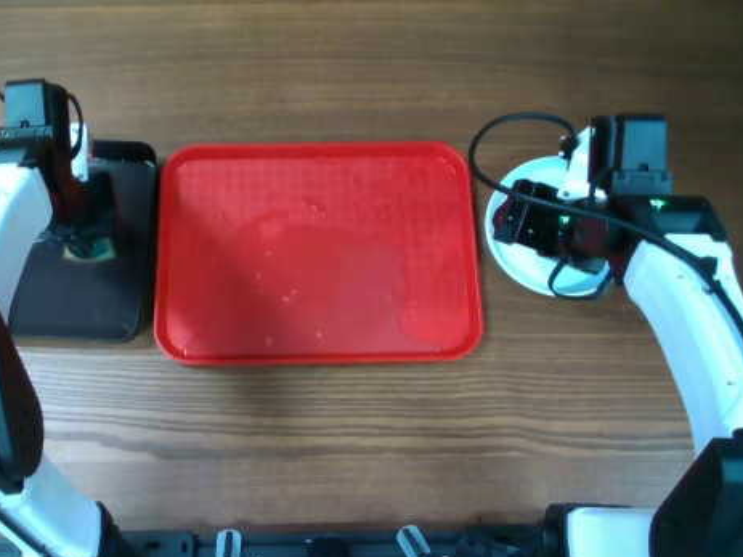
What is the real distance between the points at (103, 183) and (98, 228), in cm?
5.0
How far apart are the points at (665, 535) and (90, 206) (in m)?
0.605
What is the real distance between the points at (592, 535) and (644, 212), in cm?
28.3
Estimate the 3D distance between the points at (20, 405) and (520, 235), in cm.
49.3
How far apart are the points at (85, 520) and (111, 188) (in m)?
0.349
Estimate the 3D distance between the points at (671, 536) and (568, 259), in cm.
34.2
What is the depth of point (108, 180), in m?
0.803
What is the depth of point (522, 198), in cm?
75.1
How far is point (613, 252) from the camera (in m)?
0.590
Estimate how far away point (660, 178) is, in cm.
61.6
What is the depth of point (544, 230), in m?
0.737
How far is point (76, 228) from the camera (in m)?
0.783
